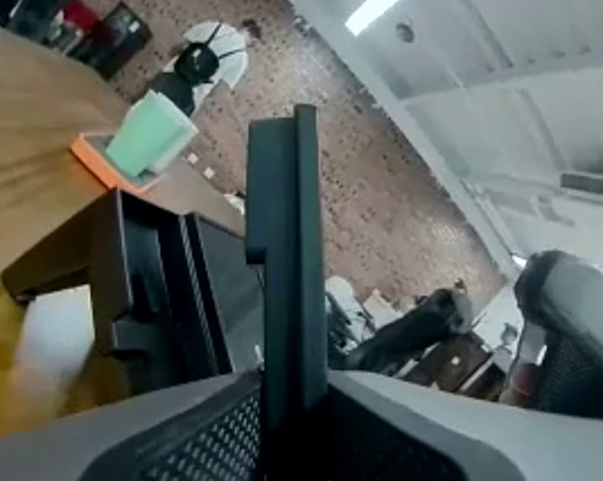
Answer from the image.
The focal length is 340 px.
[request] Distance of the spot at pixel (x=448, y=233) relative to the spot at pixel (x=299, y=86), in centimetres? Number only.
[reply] 285.8
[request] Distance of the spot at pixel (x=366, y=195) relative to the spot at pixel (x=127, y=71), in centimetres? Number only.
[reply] 324.9
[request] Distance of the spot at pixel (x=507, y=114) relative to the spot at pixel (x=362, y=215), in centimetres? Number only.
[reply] 207.5
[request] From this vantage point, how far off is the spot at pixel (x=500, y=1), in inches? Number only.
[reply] 72.7
